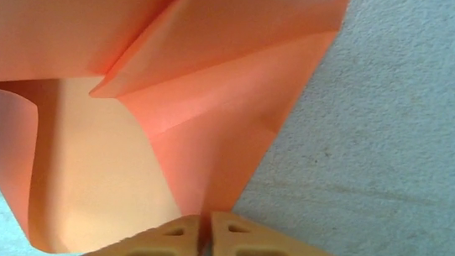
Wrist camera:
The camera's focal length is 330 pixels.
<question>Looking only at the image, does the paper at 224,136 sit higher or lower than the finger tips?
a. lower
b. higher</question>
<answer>b</answer>
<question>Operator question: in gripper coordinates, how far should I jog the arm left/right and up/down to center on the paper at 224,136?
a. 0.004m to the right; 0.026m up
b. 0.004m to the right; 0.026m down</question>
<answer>a</answer>
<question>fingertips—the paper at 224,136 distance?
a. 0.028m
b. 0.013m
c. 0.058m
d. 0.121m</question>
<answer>a</answer>
